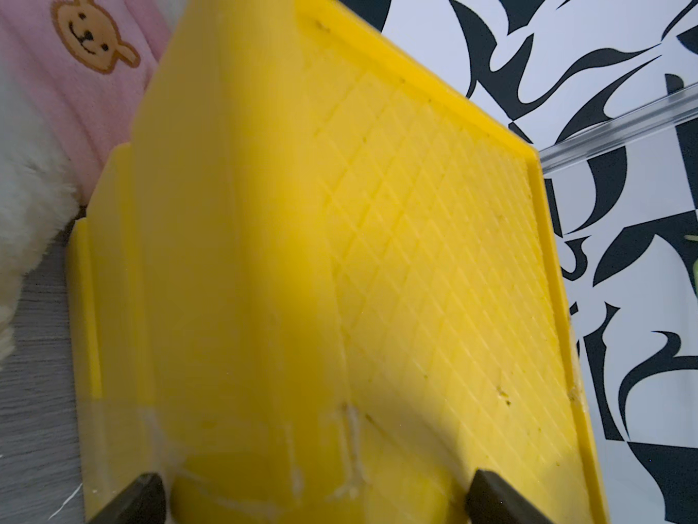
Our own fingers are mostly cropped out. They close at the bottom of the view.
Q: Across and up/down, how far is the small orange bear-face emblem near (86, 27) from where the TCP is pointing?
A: Left: 112 millimeters and up: 123 millimeters.
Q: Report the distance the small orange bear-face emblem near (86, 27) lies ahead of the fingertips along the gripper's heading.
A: 149 millimeters.
